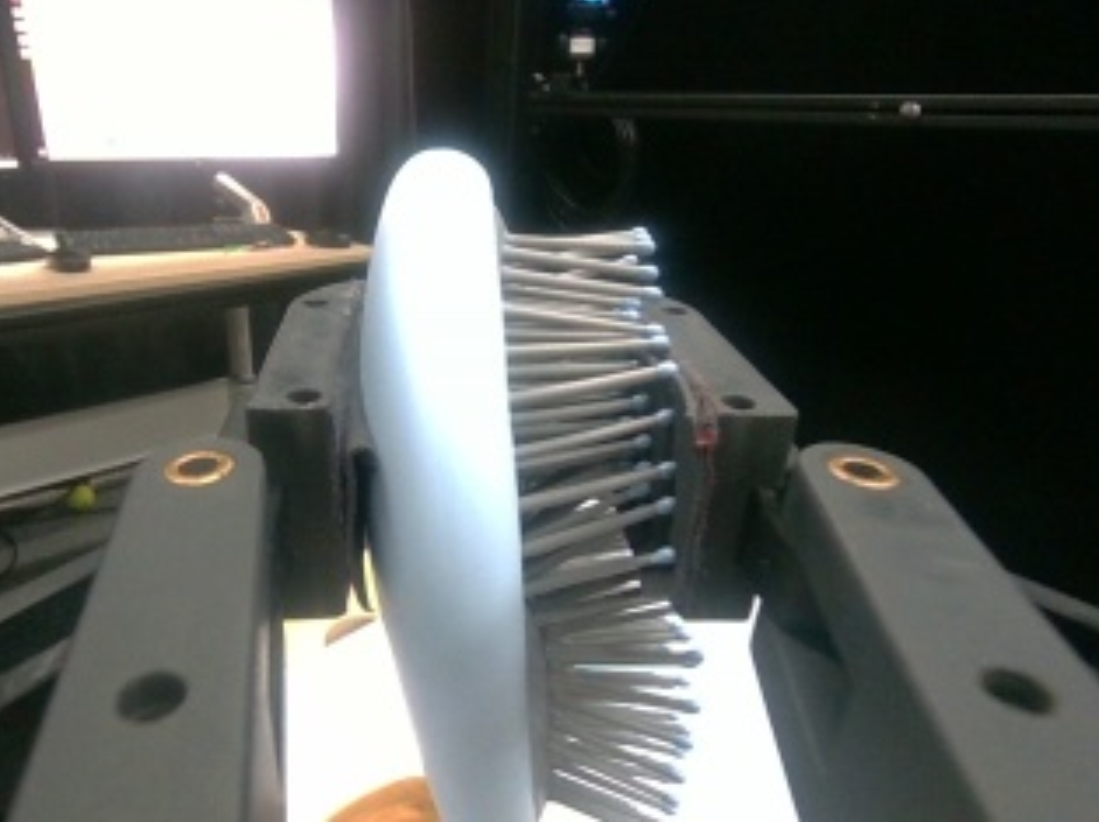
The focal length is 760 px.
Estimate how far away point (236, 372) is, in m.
1.843
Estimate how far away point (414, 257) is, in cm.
9.1
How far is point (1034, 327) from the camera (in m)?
0.977
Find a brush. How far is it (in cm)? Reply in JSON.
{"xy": [495, 411], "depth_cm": 8.4}
